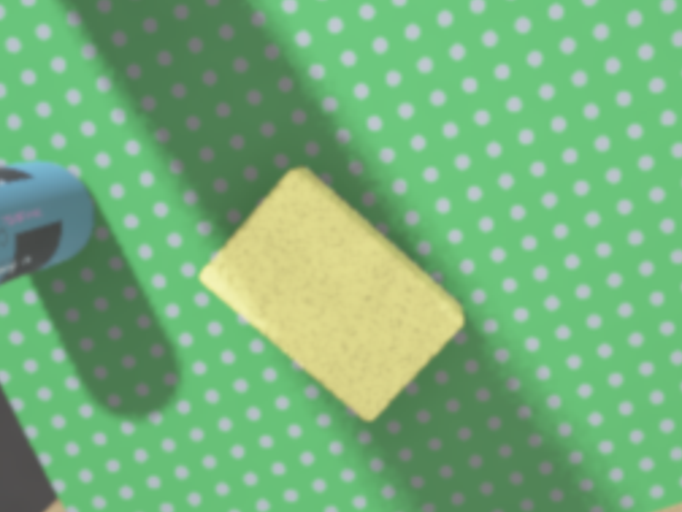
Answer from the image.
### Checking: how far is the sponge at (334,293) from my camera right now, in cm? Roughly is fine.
~37 cm.

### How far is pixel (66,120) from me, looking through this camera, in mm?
~400 mm.

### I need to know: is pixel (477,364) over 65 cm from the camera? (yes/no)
No.

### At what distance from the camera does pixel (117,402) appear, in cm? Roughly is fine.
~43 cm.

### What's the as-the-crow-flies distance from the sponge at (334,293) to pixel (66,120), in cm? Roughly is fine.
~17 cm.

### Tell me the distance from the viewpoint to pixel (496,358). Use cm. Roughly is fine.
~39 cm.

